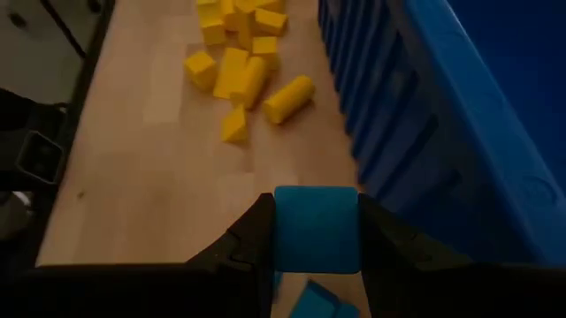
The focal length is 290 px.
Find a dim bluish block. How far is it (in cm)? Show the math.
Pixel: (317, 220)
Opposite edges: (317, 186), (317, 272)
Span in pixels = 272 − 186 = 86 px
Physical span ≈ 2.7 cm
Distance from the camera = focal length × physical span / span in pixels = 290 × 2.7 / 86 = 9.1 cm
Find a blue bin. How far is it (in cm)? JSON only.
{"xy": [447, 65], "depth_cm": 11.0}
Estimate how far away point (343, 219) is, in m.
0.09
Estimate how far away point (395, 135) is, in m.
0.18
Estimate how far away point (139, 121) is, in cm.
33.6
